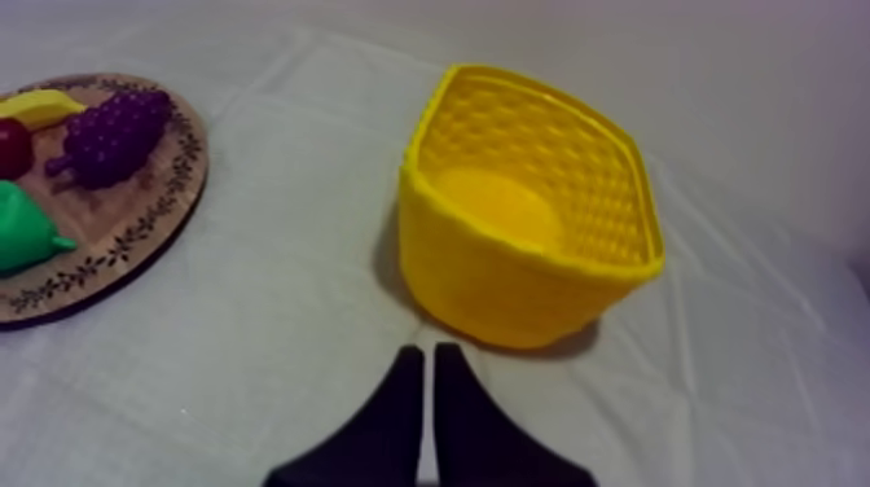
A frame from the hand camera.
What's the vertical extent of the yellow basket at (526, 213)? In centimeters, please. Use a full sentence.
As it sits, the yellow basket at (526, 213) is 10.8 centimeters tall.
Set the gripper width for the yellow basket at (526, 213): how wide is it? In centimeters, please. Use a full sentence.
The real-world width of the yellow basket at (526, 213) is close to 16.1 centimeters.
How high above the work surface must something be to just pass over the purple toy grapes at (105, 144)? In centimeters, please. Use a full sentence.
The top of the purple toy grapes at (105, 144) is 5.0 centimeters above the work surface.
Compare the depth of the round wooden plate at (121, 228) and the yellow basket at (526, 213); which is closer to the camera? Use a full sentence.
Of the round wooden plate at (121, 228) and the yellow basket at (526, 213), the shallower in depth is the round wooden plate.
